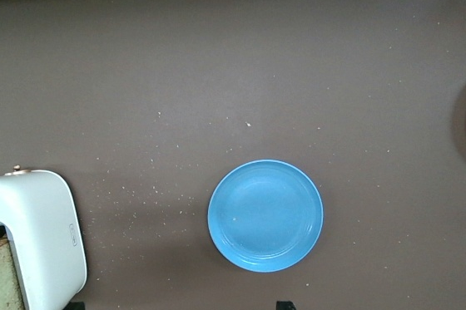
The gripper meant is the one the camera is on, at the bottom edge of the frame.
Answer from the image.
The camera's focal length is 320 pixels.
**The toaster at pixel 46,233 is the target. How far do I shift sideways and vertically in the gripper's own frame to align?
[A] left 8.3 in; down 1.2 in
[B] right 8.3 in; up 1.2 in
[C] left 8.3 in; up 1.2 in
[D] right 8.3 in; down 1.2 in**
[A]

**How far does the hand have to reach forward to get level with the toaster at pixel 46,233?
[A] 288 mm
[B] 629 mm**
[A]

